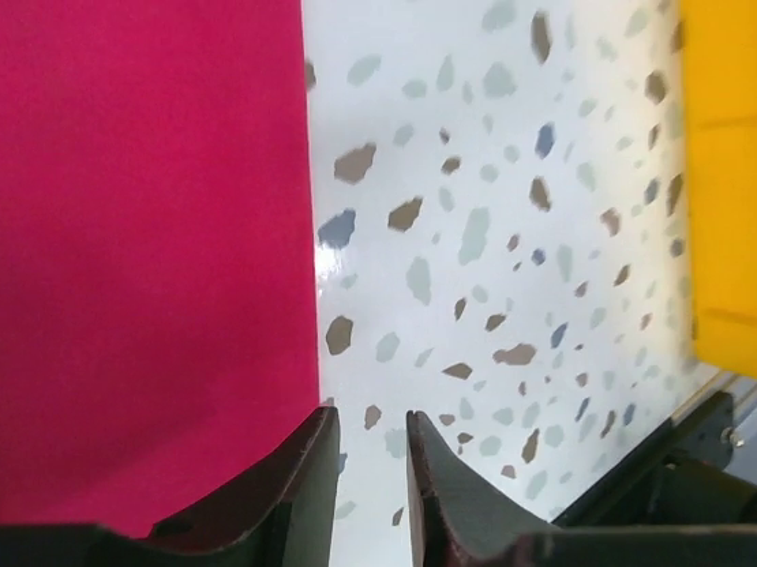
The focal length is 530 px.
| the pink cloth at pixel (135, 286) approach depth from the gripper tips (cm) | 3.9 |
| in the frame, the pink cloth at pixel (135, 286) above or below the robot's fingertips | above |
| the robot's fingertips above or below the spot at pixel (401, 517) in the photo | above |
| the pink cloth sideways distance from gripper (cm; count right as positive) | -7.3 |
